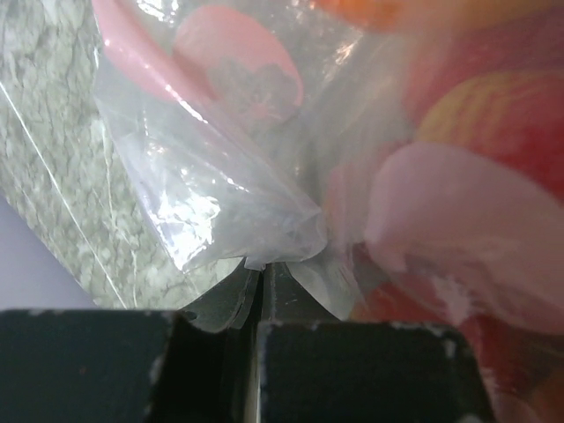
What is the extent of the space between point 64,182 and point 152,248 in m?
0.070

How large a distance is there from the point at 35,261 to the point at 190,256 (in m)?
0.181

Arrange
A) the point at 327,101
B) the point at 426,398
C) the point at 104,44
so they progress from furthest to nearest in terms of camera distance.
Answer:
the point at 104,44 > the point at 327,101 > the point at 426,398

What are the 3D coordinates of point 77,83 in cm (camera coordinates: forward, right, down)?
(16.4, -9.7, -6.3)

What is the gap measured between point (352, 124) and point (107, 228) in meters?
0.155

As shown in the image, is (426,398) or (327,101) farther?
(327,101)

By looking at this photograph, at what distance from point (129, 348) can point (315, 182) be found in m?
0.114

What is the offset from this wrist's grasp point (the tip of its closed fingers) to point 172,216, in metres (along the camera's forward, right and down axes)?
(0.018, -0.047, -0.016)

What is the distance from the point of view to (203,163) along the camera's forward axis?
0.150 metres

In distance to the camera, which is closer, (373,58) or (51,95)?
(373,58)

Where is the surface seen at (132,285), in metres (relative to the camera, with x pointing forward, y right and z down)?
(0.215, -0.093, 0.045)

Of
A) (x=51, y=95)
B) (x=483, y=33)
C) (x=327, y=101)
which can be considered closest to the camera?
(x=483, y=33)

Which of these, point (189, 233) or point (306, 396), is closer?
point (306, 396)

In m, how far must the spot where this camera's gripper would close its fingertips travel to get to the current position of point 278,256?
0.020

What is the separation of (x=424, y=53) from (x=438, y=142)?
2.8cm

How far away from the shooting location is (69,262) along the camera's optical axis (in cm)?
23.9

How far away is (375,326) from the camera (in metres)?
0.033

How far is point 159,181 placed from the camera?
0.535 feet

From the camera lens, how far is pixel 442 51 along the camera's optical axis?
10.4cm

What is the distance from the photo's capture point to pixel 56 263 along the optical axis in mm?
276

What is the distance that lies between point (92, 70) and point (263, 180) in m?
0.095

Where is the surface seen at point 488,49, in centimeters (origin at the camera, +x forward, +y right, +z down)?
(9.8, 6.0, -4.7)

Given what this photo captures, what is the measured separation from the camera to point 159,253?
19.0cm

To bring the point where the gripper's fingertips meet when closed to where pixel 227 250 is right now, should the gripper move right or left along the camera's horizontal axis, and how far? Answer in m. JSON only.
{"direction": "left", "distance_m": 0.018}

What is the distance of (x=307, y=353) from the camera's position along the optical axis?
3.1 cm

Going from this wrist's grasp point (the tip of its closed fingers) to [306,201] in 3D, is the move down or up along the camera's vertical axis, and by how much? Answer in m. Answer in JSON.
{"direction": "up", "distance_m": 0.023}

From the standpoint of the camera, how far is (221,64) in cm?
13.3
